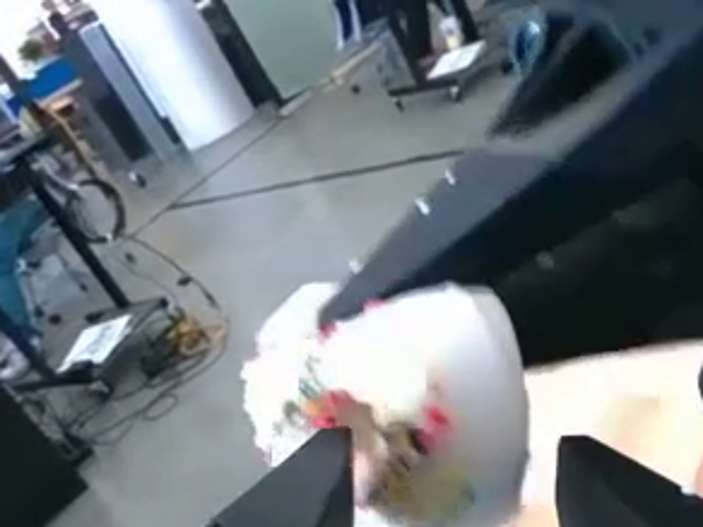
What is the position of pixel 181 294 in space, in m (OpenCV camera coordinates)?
(-0.802, 0.155, 3.766)

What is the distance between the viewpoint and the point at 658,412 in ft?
1.464

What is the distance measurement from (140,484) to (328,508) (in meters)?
2.638

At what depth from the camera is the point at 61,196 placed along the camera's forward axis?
3.607 metres

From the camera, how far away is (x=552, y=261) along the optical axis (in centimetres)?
11.1

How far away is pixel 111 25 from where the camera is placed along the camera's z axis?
549.1 centimetres

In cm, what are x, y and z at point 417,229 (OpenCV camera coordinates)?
(1.0, -0.5, 11.3)

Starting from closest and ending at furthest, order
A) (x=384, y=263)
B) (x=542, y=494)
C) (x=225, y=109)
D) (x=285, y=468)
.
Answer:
(x=285, y=468) < (x=384, y=263) < (x=542, y=494) < (x=225, y=109)

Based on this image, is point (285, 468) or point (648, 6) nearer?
point (285, 468)

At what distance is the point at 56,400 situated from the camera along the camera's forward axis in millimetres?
3314

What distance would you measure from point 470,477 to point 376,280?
3.1 cm

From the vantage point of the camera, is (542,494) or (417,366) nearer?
(417,366)

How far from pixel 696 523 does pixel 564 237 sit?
43 millimetres

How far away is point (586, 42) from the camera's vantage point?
0.135 m

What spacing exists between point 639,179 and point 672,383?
0.400 meters

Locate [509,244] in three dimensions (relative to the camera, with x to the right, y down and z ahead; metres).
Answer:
(0.022, -0.003, 0.106)

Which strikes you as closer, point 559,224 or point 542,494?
point 559,224

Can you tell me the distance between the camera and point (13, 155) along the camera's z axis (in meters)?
3.319

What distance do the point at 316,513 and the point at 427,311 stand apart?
0.120 feet

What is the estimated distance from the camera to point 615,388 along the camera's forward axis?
48.4cm

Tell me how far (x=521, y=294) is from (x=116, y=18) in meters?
5.858

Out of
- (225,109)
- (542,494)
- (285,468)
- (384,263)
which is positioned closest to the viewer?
(285,468)

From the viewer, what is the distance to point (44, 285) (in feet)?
12.450
